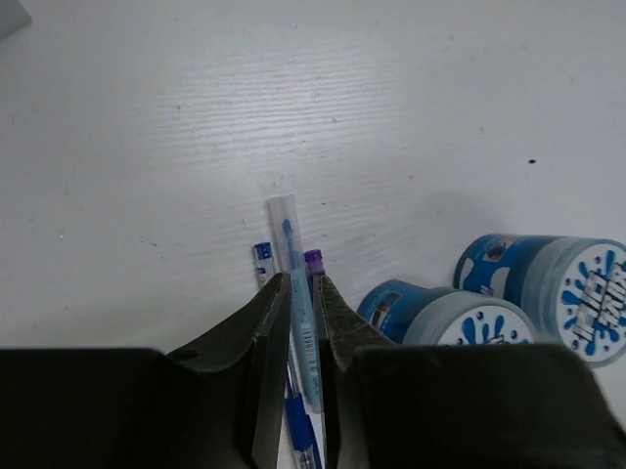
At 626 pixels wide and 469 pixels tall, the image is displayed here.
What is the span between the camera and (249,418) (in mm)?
71

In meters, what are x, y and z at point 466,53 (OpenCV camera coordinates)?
(0.092, -0.115, 0.233)

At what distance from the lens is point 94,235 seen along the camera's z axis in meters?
0.173

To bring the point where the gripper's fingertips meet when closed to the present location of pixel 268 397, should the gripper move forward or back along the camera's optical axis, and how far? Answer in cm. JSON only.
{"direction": "back", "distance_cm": 5.3}

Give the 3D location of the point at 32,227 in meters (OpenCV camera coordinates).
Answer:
(-0.124, -0.006, 0.165)

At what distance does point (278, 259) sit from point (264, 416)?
11.7 cm

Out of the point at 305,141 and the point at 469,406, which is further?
the point at 305,141

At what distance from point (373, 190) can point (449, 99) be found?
7.6 cm

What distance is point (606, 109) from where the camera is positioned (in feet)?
0.897

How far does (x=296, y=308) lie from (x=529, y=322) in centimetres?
11.1

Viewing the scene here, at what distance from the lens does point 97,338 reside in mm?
175

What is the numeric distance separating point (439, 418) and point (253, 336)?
2.40 inches

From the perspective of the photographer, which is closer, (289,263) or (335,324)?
(335,324)

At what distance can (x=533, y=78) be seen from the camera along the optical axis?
9.88 inches

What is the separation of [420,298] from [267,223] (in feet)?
0.278

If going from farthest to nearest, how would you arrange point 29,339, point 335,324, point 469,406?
point 29,339, point 335,324, point 469,406

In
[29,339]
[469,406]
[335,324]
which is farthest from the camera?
[29,339]

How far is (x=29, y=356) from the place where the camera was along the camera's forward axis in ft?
0.112

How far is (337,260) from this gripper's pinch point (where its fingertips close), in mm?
66

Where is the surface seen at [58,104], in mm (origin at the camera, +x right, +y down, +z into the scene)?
(-113, -60, 166)

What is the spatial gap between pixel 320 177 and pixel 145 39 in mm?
106

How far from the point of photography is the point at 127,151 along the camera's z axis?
176 millimetres

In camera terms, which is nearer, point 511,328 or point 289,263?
point 511,328

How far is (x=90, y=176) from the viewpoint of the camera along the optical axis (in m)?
0.172

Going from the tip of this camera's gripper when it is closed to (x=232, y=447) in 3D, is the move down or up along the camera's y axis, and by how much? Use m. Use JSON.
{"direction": "down", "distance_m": 0.020}

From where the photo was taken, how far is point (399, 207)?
0.223 m

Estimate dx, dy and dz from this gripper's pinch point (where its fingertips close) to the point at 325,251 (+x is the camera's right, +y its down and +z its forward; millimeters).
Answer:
(11, -10, 61)
